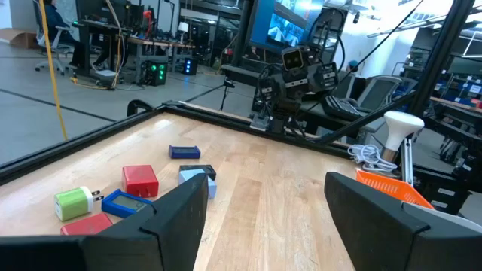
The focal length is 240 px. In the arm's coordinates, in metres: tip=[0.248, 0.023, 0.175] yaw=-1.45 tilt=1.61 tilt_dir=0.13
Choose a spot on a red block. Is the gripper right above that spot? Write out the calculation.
Red block: pixel (139, 180)
Spot straight below the gripper: below the picture
Error right in the picture: about -0.137 m
Error up in the picture: about 0.229 m
Picture right, in the arm's axes = (cos(yaw), sin(yaw)) = (cos(-1.45), sin(-1.45)) = (0.121, -0.993)
Picture up, in the arm's axes = (-sin(yaw), cos(yaw)) = (0.993, 0.121)
Move = error right * picture right + error up * picture up = -0.137 * (0.121, -0.993) + 0.229 * (0.993, 0.121) = (0.211, 0.164) m
Target = tip + move = (0.248, 0.023) + (0.211, 0.164) = (0.459, 0.187) m
Length of the move = sqrt(0.211^2 + 0.164^2) = 0.267 m
Lined up (within 0.02 m)? 0.267 >= 0.02, so no
